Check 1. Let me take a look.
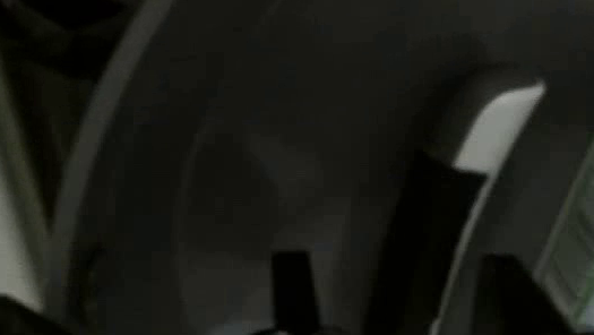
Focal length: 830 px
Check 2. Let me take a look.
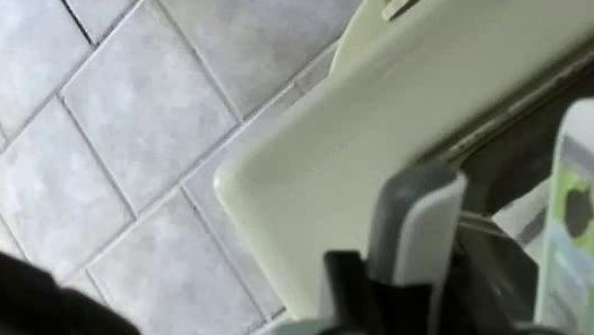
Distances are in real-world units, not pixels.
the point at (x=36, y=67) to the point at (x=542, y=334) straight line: 160.3 centimeters
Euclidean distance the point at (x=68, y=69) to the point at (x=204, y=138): 33.4 centimeters
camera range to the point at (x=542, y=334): 14.1 centimeters
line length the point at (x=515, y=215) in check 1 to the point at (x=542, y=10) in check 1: 4.9 centimeters
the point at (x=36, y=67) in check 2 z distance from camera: 162.7 centimeters
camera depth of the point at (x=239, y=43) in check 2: 140.6 centimeters
